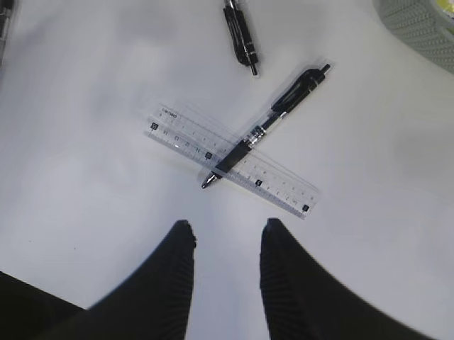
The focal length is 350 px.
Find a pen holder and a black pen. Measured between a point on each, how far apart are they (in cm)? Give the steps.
Pen holder: at (421, 23), depth ≈ 22.3 cm
Black pen: at (308, 81), depth ≈ 28.4 cm
Difference in the image plane ≈ 6.3 cm
Depth difference = 28.4 − 22.3 = 6.1 cm
Distance = √(difference in the image plane² + depth difference²) = √(6.3² + 6.1²) = 8.8 cm
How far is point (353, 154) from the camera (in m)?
0.303
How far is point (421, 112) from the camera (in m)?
0.298
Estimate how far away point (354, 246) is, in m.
0.315
